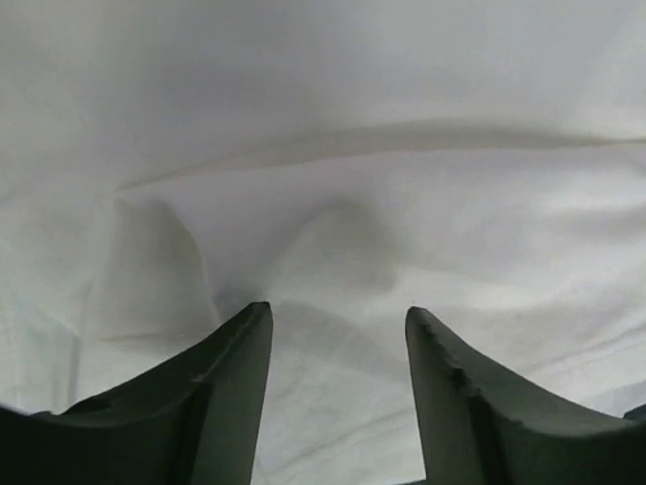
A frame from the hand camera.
Of the pair the spot at pixel x=250, y=215 and the spot at pixel x=607, y=349, the one farther out is the spot at pixel x=607, y=349.
The spot at pixel x=392, y=227 has a depth from the camera of 15.1cm.
In this photo, of the spot at pixel x=180, y=413 and the spot at pixel x=35, y=323, the one closer to the camera is the spot at pixel x=180, y=413.
